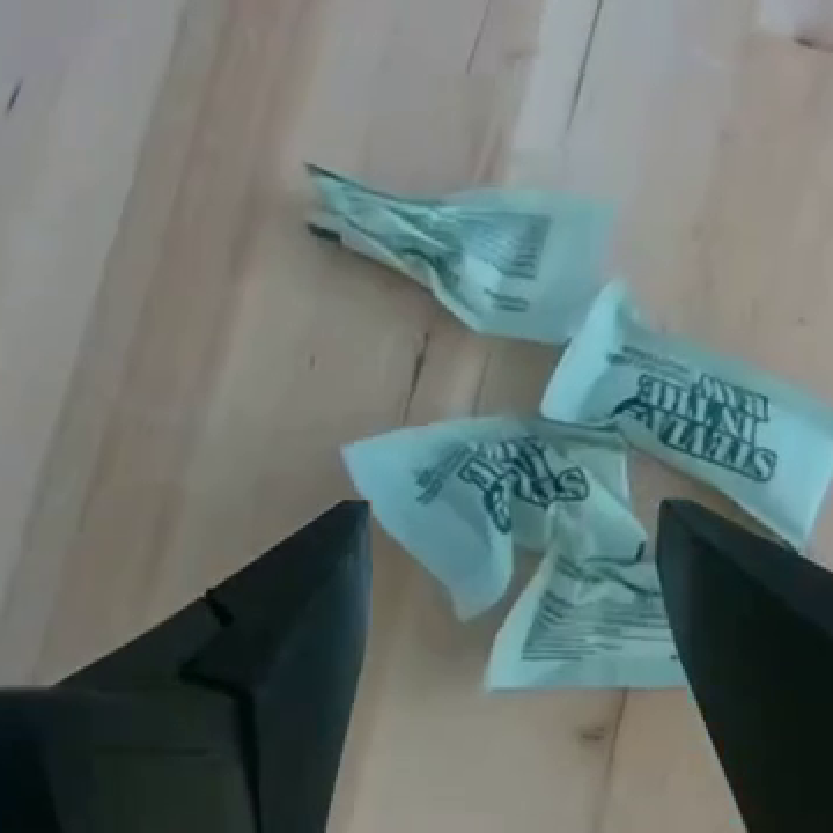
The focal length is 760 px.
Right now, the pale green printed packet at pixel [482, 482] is 0.023 meters from the gripper tips.
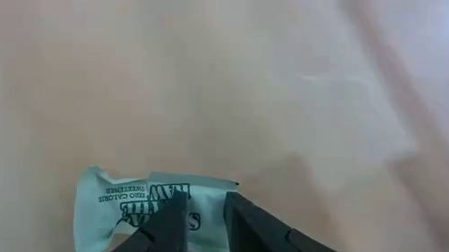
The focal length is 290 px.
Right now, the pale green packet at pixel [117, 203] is 0.035 meters from the gripper tips.
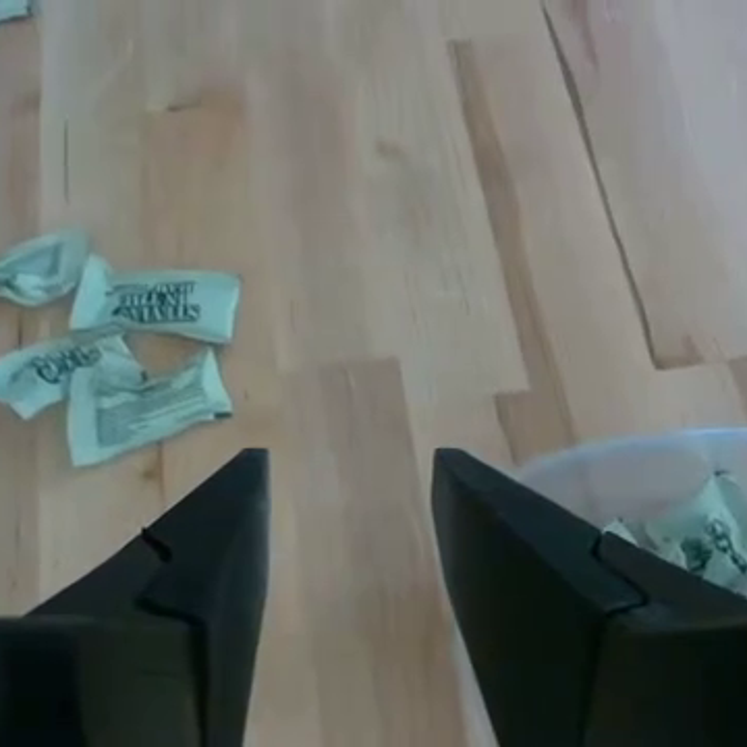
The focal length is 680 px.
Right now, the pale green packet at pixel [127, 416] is 0.149 meters from the gripper tips.
